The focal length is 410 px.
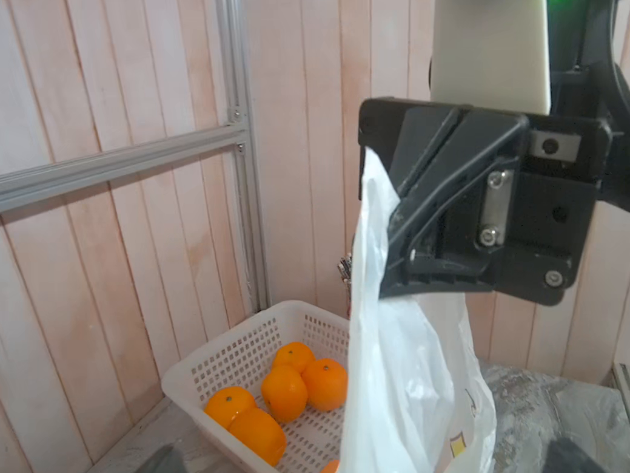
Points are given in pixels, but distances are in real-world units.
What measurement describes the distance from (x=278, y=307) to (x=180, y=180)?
0.858 feet

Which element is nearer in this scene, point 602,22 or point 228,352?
point 602,22

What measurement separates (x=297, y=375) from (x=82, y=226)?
349mm

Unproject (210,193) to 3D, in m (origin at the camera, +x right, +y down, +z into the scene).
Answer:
(-0.189, -0.076, 0.791)

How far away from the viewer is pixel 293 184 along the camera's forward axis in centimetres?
82.8

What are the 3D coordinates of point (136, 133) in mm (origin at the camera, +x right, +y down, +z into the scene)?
(-260, -145, 644)

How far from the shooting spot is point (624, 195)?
7.83 inches

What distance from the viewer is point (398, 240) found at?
12.3 centimetres

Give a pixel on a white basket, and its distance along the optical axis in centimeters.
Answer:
(231, 357), 65.7 centimeters

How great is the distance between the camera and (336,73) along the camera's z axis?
0.723m

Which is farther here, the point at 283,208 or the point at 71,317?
the point at 283,208

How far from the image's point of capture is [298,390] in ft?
1.974

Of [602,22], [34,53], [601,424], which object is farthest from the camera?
[601,424]

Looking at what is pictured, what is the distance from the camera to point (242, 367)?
2.198 ft

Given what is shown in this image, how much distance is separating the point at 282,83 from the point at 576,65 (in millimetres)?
637

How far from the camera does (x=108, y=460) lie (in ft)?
2.031

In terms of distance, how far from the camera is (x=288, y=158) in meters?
0.814

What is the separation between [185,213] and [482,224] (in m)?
0.666
